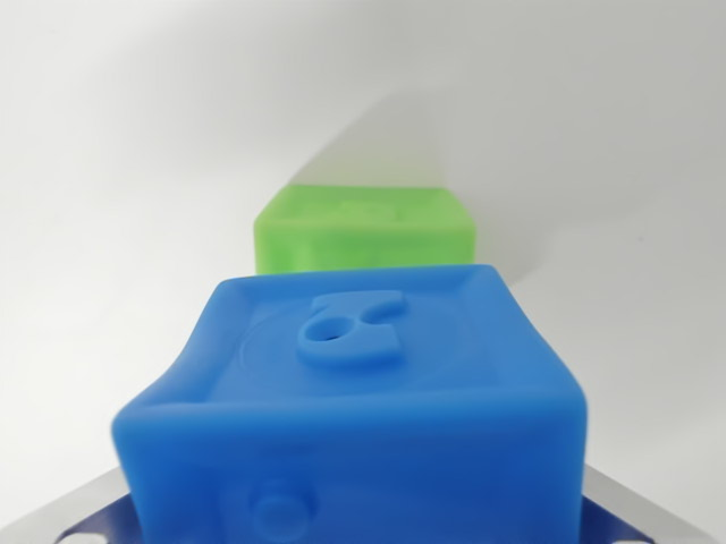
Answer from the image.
[request] The point at 116,234 is how far from the point at 56,171, in mm? Digits only.
[reply] 26
[request] The point at 449,28 is how far from the point at 673,218, in mm? Digits only.
[reply] 95
[request] The point at 104,125 is how far from the point at 45,321, in mm? Digits only.
[reply] 72
[request] Give the depth of the point at 116,234 relative to the camera. Measure in mm. Digits only.
[reply] 193
